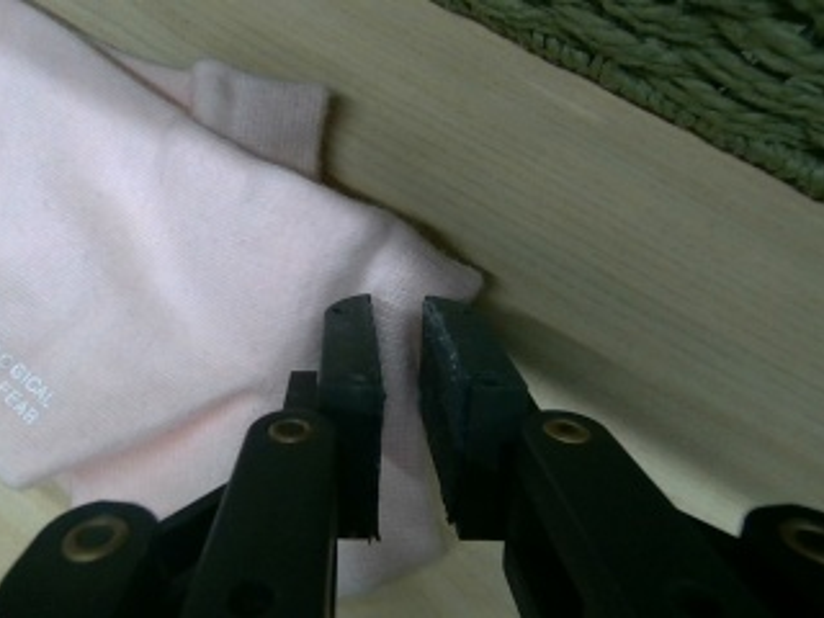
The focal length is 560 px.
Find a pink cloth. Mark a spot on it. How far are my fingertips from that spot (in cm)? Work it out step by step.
Where the fingertips would meet: pixel (393, 341), depth ≈ 11.2 cm
Pink cloth: pixel (78, 271), depth ≈ 10.6 cm
Forward = object depth - fingertip depth = 10.6 - 11.2 = -0.6 cm
Right of the fingertips ≈ -6.0 cm
Down from the fingertips ≈ -1.4 cm
Straight-line distance = √(forward² + right² + down²) = √((-0.6)² + (-6.0)² + (-1.4)²) = 6.2 cm
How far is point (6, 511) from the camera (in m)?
0.123
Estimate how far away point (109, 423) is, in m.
0.114
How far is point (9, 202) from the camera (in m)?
0.117
